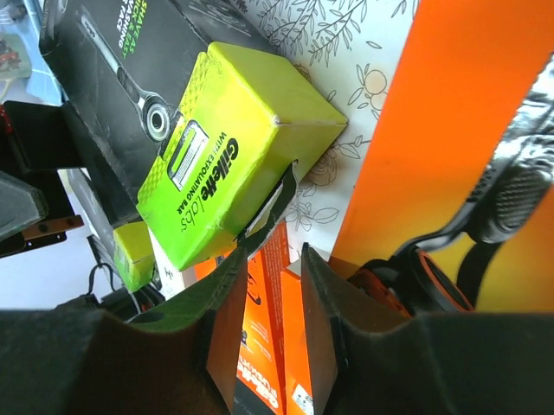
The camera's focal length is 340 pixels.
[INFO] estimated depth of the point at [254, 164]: 128 mm
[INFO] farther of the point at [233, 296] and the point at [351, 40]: the point at [351, 40]
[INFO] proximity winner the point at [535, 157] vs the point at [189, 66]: the point at [535, 157]
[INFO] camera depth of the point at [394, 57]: 129 mm
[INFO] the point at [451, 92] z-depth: 94 mm
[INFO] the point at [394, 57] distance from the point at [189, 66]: 81 mm
